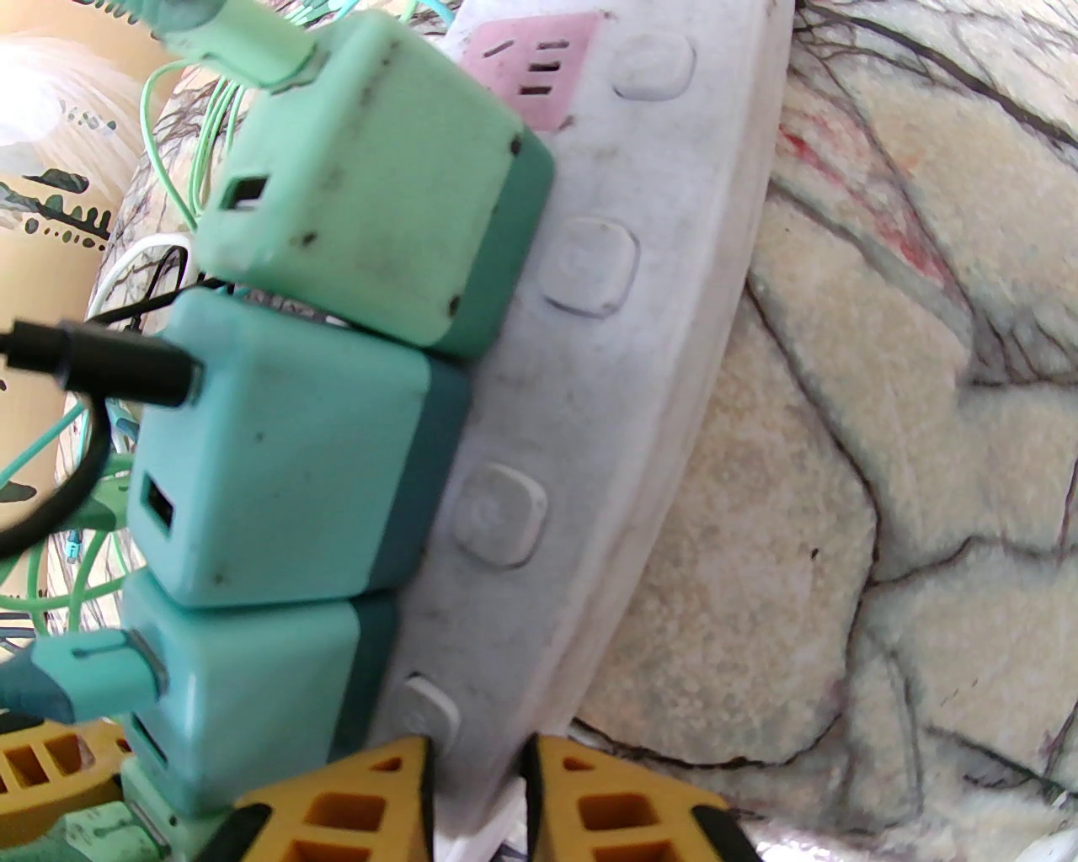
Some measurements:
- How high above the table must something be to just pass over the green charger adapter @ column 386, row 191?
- 7.5cm
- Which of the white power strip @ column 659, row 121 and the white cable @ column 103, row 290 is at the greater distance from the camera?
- the white cable
